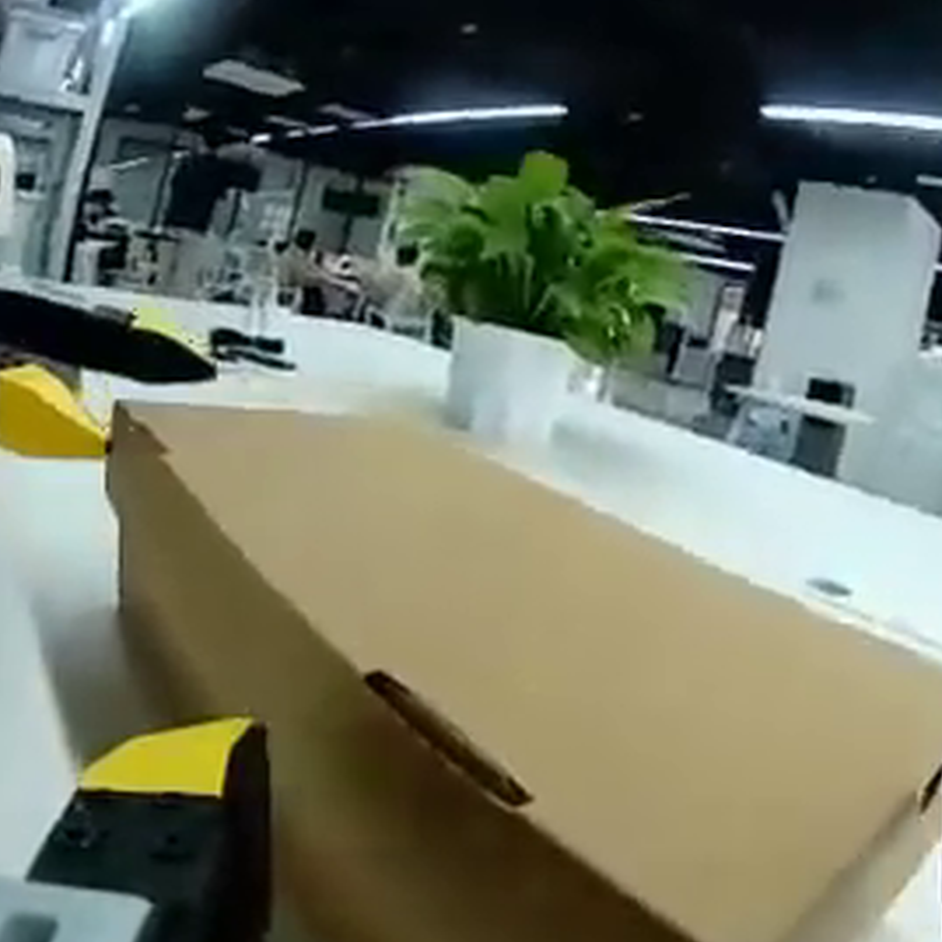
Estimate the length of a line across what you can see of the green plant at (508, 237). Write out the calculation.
Actual size: about 35.8 cm
Edge pixels: (404, 204), (685, 293)
Size in pixels = sqrt((685 - 404)^2 + (293 - 204)^2) = 295 px
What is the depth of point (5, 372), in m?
0.204
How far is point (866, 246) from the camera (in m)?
5.114
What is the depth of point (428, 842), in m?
0.109
